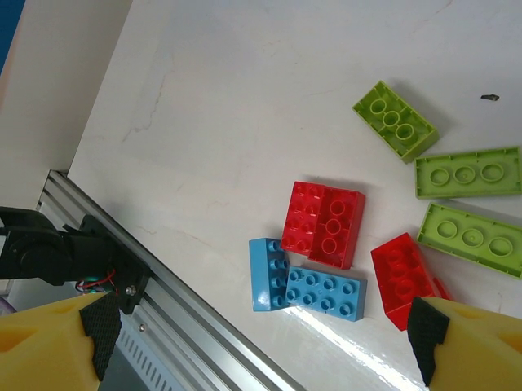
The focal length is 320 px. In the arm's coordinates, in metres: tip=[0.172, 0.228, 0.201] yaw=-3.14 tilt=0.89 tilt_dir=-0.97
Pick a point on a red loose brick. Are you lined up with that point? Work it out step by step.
Red loose brick: pixel (405, 278)
Spot straight below the gripper: (387, 289)
Offset right in the image: about 0.010 m
Offset up in the image: about 0.007 m
Image right, in the arm's axes = (cos(yaw), sin(yaw)) = (cos(-3.14), sin(-3.14)) = (-1.000, -0.002)
Image up, in the arm's axes = (-sin(yaw), cos(yaw)) = (0.002, -1.000)
Move = offset right * image right + offset up * image up = 0.010 * (-1.000, -0.002) + 0.007 * (0.002, -1.000) = (-0.010, -0.007) m
New position = tip + move = (0.172, 0.228) + (-0.010, -0.007) = (0.162, 0.221) m
Distance to move = sqrt((-0.010)^2 + (-0.007)^2) = 0.012 m
Lined up (within 0.02 m)? 0.012 < 0.02, so yes
